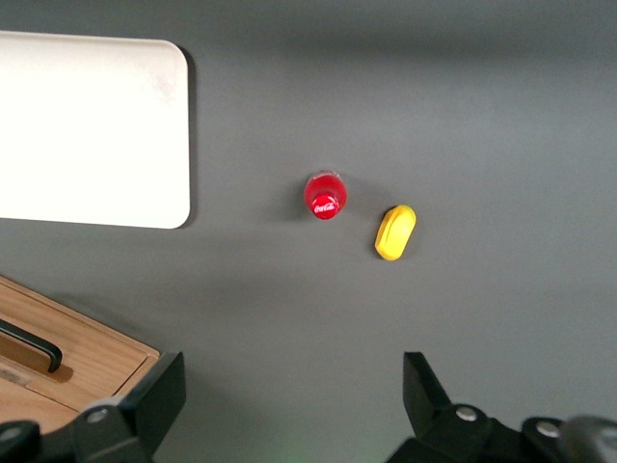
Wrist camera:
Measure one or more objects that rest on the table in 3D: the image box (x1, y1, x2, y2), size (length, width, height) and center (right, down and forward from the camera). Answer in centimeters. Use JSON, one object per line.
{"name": "red bottle", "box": [304, 171, 347, 220], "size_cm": [4.6, 4.1, 17.9], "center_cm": [2.0, -5.4, 46.4]}
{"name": "yellow object", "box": [375, 204, 416, 260], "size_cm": [7.8, 4.0, 4.4], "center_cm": [12.4, -0.2, 54.2]}

